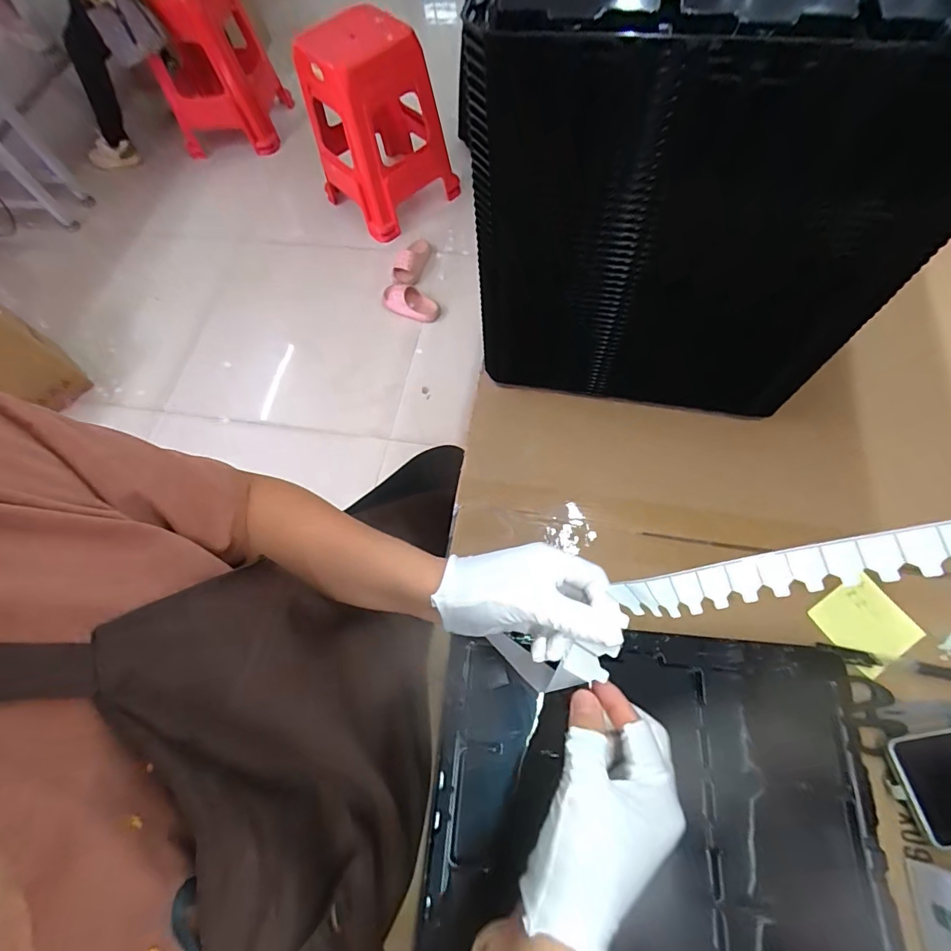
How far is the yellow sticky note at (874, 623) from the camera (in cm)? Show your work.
Opposite edges: (830, 591), (898, 659)
Actual size parallel to the image plane ≈ 9.3 cm
Apparent size = √((898 - 830)² + (659 - 591)²) = 96 px
Focal length ≈ 470 px
Distance = focal length · actual size / apparent size = 470 · 9.3 / 96 = 45.5 cm
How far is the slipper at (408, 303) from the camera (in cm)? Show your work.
Opposite edges: (383, 293), (440, 313)
Actual size parallel to the image plane ≈ 20.1 cm
Apparent size = √((440 - 383)² + (313 - 293)²) = 60 px
Distance = focal length · actual size / apparent size = 470 · 20.1 / 60 = 157.4 cm
